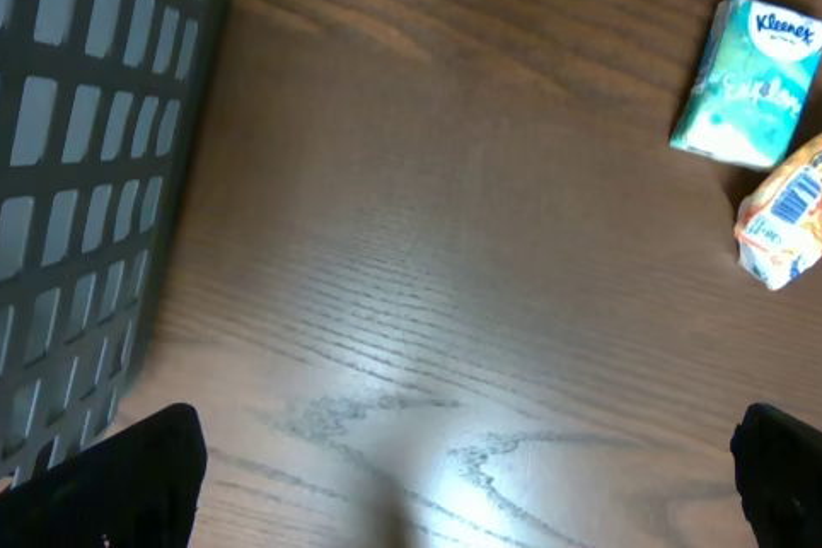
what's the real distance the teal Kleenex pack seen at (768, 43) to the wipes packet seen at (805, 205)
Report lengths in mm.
78 mm
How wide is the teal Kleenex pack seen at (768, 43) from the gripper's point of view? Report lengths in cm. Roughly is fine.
5 cm
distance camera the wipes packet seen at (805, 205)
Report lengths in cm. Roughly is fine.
26 cm
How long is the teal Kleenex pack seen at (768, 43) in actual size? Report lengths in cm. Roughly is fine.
7 cm
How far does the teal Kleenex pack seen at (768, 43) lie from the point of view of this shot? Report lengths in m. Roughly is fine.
0.26 m
